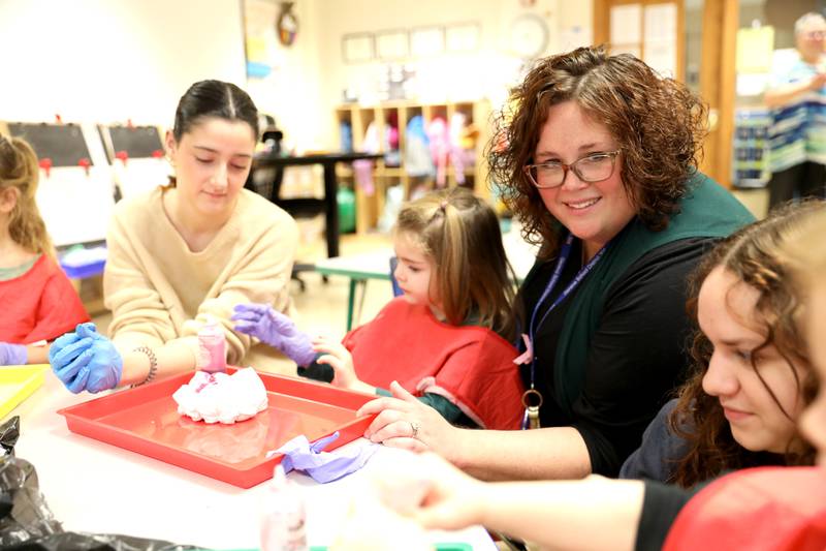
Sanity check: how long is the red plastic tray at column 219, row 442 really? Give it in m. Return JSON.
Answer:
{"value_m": 0.44}
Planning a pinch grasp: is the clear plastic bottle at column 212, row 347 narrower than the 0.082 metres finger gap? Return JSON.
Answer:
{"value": true}
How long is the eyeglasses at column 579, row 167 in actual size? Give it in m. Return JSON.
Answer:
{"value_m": 0.14}
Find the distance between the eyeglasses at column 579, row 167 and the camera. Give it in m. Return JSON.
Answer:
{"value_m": 1.79}
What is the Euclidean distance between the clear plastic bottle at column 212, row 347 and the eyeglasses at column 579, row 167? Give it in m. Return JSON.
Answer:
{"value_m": 0.67}
